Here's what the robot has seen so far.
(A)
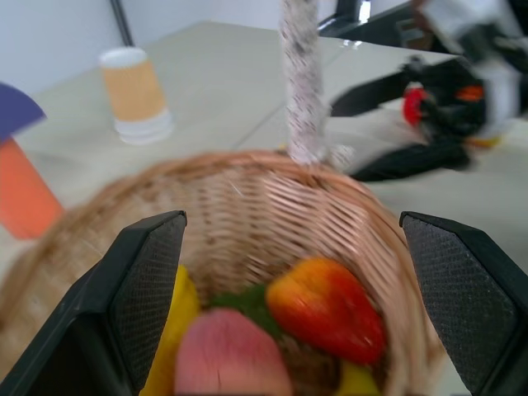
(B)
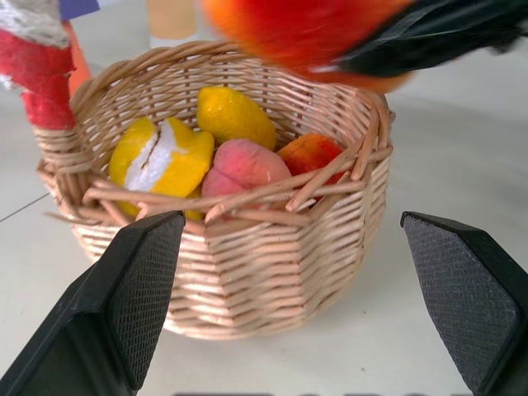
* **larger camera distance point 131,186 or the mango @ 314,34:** point 131,186
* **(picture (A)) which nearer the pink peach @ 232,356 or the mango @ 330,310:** the pink peach
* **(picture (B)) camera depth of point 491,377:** 64 millimetres
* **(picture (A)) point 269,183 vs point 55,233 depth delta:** 38 millimetres
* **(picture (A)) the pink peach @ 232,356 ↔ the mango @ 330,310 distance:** 59 millimetres
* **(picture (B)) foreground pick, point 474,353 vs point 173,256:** point 474,353
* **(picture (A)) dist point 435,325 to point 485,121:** 181 millimetres
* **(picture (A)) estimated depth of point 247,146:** 393 millimetres
